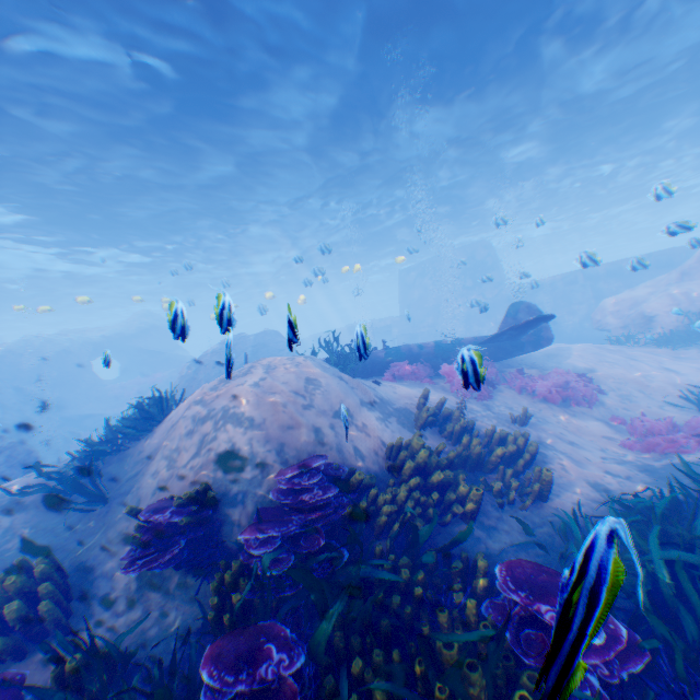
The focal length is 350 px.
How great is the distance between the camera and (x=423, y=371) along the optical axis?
11.5 m

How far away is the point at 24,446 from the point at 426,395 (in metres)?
14.6

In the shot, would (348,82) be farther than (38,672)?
Yes

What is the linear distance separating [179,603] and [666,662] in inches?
215

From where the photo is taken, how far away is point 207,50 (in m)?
10.0

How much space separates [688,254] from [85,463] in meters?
33.2

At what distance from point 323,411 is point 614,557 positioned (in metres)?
6.01

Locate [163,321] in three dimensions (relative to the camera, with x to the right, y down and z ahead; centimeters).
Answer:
(-1795, -279, 3369)

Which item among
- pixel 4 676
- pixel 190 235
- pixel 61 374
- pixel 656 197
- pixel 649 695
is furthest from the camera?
pixel 61 374

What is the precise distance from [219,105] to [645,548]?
1574cm

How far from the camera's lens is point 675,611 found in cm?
383

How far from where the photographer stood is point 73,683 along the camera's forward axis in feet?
11.9

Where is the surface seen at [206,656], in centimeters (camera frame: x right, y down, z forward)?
(-136, 289, 330)

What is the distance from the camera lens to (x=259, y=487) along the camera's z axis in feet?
18.2

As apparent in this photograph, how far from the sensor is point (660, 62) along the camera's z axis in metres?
13.7

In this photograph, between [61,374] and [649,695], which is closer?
[649,695]

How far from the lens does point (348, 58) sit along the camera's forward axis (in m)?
11.1

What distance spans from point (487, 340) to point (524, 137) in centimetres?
1261

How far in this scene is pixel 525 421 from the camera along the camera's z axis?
880 cm

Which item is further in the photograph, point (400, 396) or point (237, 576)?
point (400, 396)

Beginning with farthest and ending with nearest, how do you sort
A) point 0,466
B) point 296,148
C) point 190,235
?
point 190,235
point 296,148
point 0,466

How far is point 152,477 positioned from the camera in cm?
634

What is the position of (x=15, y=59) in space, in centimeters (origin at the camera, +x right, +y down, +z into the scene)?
(-891, -775, 934)
